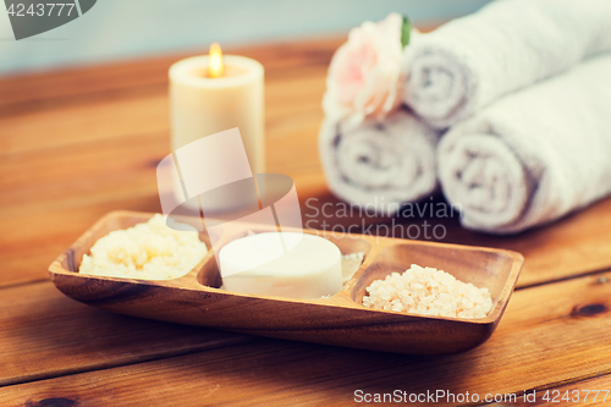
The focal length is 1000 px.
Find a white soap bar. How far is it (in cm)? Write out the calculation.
Location: (281, 265)
Edge pixels: (220, 263), (341, 268)
Apparent size = √((341 - 220)² + (268 - 263)²) = 121 px
Real size ≈ 6.8 cm
Depth = focal length · real size / apparent size = 1000 · 6.8 / 121 = 56.2 cm
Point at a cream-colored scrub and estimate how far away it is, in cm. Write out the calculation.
Location: (144, 252)
Edge pixels: (81, 262), (205, 247)
Apparent size = √((205 - 81)² + (262 - 247)²) = 125 px
Real size ≈ 7.3 cm
Depth = focal length · real size / apparent size = 1000 · 7.3 / 125 = 58.4 cm
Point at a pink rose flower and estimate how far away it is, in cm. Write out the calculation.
Location: (365, 72)
Edge pixels: (346, 122), (392, 14)
Apparent size = √((392 - 346)² + (122 - 14)²) = 117 px
Real size ≈ 8.2 cm
Depth = focal length · real size / apparent size = 1000 · 8.2 / 117 = 70.1 cm
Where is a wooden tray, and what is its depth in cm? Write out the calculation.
Location: (291, 311)
Edge pixels: (53, 281), (507, 300)
Apparent size = √((507 - 53)² + (300 - 281)²) = 454 px
Real size ≈ 24.8 cm
Depth = focal length · real size / apparent size = 1000 · 24.8 / 454 = 54.6 cm
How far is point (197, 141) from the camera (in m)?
0.71
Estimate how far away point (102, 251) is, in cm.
58.6
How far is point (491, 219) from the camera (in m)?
0.68
